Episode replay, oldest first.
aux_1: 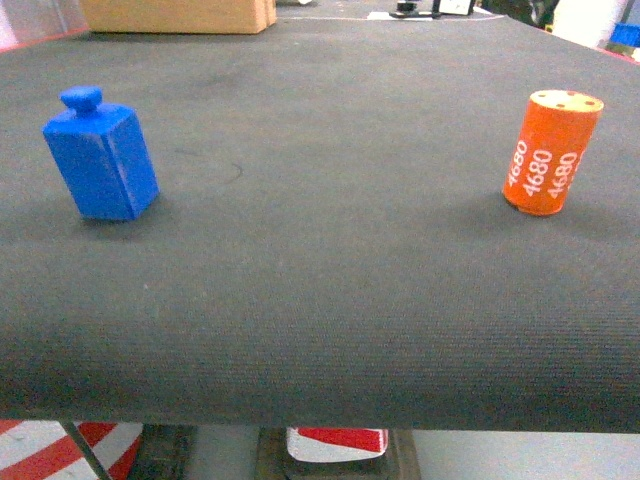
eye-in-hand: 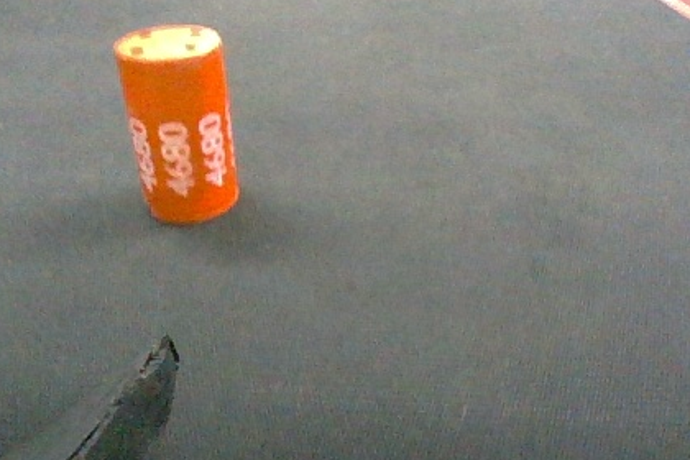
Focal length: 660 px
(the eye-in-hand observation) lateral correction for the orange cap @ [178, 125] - left
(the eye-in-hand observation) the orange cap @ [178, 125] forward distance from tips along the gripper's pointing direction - 19.5 centimeters
